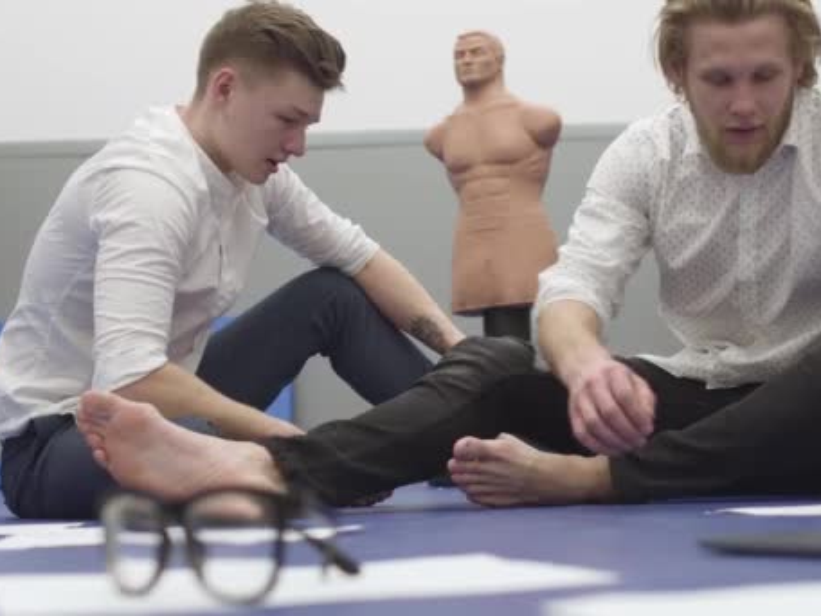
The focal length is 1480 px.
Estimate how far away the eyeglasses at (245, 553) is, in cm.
61.3
